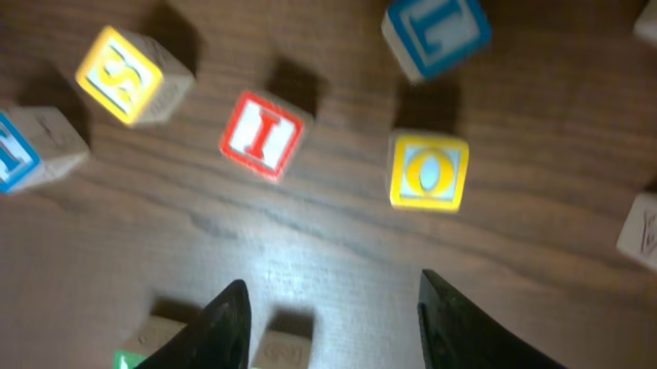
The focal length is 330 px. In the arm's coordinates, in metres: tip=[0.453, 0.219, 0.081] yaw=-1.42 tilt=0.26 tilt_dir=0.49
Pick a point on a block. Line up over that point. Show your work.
Block: at (130, 75)
Going straight down, the gripper lands at: (340, 219)
Gap right in the picture: about -0.087 m
Gap up in the picture: about 0.071 m
Picture right, in the arm's axes = (cos(yaw), sin(yaw)) = (cos(-1.42), sin(-1.42)) = (0.150, -0.989)
Picture up, in the arm's axes = (-sin(yaw), cos(yaw)) = (0.989, 0.150)
Move = gap right * picture right + gap up * picture up = -0.087 * (0.150, -0.989) + 0.071 * (0.989, 0.150) = (0.057, 0.097) m
New position = tip + move = (0.453, 0.219) + (0.057, 0.097) = (0.510, 0.316) m
Length of the move = sqrt(0.057^2 + 0.097^2) = 0.113 m
Lined up already (within 0.02 m)? 0.113 >= 0.02, so no
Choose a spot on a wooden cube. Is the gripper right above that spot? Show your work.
Wooden cube: at (283, 349)
Going straight down, the gripper lands at: (340, 219)
Gap right in the picture: about -0.031 m
Gap up in the picture: about -0.076 m
Picture right, in the arm's axes = (cos(yaw), sin(yaw)) = (cos(-1.42), sin(-1.42)) = (0.150, -0.989)
Picture up, in the arm's axes = (-sin(yaw), cos(yaw)) = (0.989, 0.150)
Move = gap right * picture right + gap up * picture up = -0.031 * (0.150, -0.989) + (-0.076) * (0.989, 0.150) = (-0.080, 0.019) m
New position = tip + move = (0.453, 0.219) + (-0.080, 0.019) = (0.373, 0.238) m
Length of the move = sqrt((-0.080)^2 + 0.019^2) = 0.082 m
Lined up (within 0.02 m)? 0.082 >= 0.02, so no
